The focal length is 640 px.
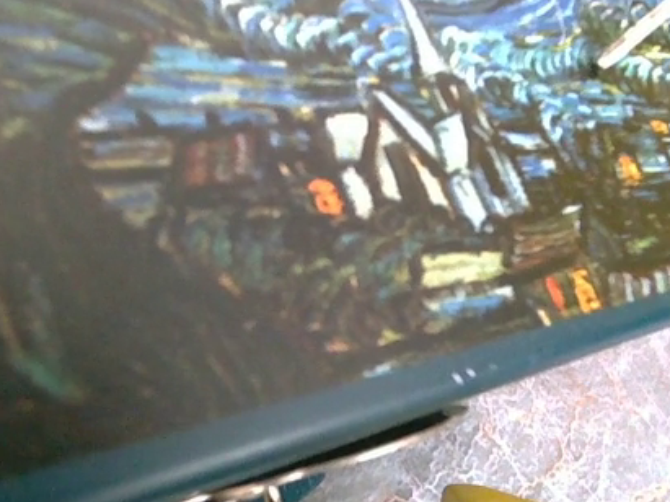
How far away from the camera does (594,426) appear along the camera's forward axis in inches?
6.20

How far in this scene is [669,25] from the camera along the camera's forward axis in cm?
8.0

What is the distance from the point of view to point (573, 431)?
6.03 inches

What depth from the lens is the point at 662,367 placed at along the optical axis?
181 mm

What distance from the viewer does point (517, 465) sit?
140 mm

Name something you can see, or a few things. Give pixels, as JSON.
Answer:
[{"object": "thin silvery strip", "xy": [665, 8]}, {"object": "thin wire ring", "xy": [396, 445]}, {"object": "night-sky box", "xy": [307, 180]}]

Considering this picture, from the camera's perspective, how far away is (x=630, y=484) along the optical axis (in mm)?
156
